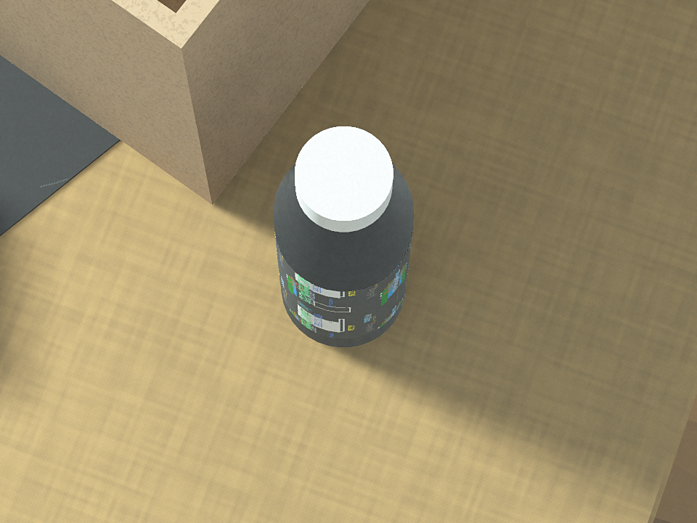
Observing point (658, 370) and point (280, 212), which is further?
point (658, 370)

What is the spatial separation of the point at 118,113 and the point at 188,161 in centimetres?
3.1

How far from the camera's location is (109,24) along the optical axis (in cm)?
71.5

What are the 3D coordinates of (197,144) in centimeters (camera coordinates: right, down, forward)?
(-5.1, -4.0, 77.9)

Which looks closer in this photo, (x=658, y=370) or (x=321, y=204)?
(x=321, y=204)

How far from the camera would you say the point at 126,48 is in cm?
72.7

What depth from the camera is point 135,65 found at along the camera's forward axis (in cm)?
73.9

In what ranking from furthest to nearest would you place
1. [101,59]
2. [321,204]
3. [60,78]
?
[60,78] > [101,59] > [321,204]

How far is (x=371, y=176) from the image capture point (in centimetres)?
70.2

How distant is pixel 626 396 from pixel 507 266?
0.064 meters

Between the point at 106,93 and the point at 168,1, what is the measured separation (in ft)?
0.249

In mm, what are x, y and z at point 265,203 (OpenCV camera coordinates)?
(-31, -21, 850)

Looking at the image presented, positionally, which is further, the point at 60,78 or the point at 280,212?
the point at 60,78

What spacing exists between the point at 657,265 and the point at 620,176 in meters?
0.036

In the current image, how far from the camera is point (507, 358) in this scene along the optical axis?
83.6 cm

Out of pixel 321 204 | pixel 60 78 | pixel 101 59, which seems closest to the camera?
pixel 321 204

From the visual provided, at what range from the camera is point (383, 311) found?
2.633 ft

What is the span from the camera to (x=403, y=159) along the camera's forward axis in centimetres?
85.4

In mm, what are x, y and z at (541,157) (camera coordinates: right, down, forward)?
(72, -39, 855)

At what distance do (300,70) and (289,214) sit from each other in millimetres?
123

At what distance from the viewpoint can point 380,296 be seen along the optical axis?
77.5 cm

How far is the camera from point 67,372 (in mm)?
834
